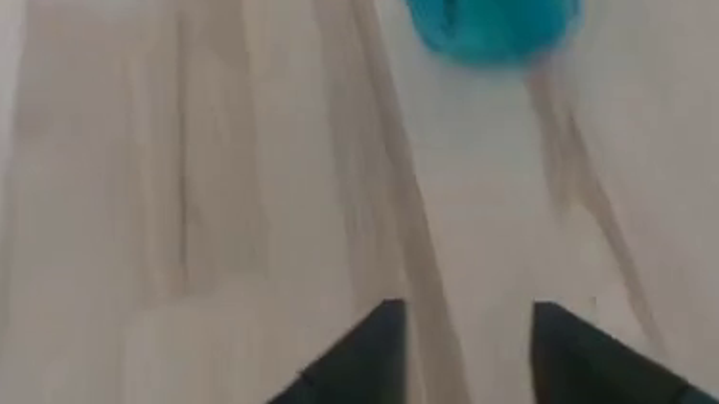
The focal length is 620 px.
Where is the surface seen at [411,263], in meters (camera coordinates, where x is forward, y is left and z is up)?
(0.165, -0.014, -0.017)

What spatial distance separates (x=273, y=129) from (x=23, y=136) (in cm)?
9.8

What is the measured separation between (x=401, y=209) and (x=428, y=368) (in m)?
0.045

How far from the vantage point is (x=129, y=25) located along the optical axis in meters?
0.241

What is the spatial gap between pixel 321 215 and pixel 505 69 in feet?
0.229

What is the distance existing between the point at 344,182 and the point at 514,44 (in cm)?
6.4

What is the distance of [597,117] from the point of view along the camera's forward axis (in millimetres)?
167

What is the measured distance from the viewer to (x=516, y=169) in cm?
16.8

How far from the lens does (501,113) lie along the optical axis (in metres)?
0.177

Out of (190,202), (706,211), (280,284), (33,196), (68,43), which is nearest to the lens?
(706,211)

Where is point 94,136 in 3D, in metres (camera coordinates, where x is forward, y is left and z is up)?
(0.221, 0.090, 0.022)

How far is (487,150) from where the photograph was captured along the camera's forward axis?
0.173 meters

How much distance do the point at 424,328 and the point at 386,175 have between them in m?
0.047

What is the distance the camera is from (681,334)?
0.449 feet

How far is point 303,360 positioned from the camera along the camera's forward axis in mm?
162

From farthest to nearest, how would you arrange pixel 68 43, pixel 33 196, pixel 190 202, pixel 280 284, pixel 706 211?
pixel 68 43
pixel 33 196
pixel 190 202
pixel 280 284
pixel 706 211

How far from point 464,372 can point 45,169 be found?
0.160 meters

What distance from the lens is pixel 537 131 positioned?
0.561 feet

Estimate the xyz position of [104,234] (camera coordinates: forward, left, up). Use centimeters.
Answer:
(20.1, 7.9, -1.0)

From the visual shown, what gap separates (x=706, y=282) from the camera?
140 mm

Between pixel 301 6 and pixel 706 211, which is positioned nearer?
pixel 706 211

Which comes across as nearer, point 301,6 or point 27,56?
point 301,6

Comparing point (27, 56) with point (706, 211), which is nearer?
point (706, 211)
